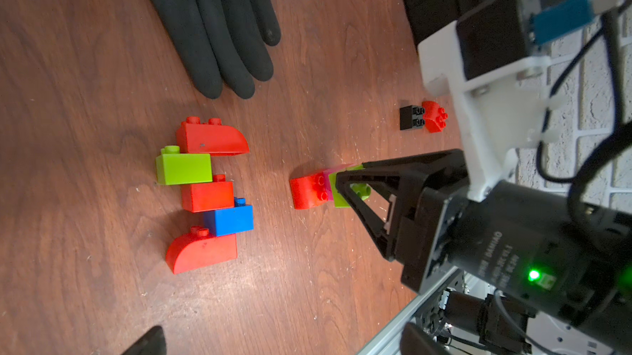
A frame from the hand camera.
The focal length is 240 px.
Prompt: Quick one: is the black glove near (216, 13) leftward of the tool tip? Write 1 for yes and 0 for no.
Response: 1

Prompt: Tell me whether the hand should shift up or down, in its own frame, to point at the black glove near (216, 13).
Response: up

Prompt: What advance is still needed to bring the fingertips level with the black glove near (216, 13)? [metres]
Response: 0.152

